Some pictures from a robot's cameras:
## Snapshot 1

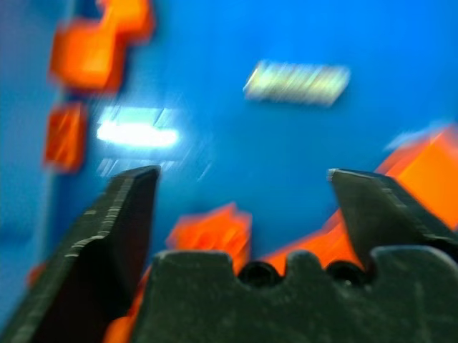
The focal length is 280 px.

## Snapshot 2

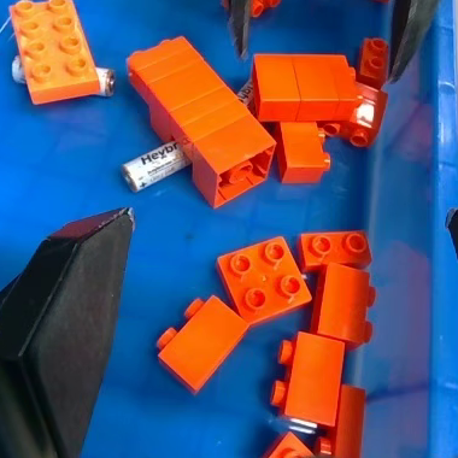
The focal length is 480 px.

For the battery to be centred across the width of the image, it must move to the right.
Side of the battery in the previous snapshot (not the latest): right.
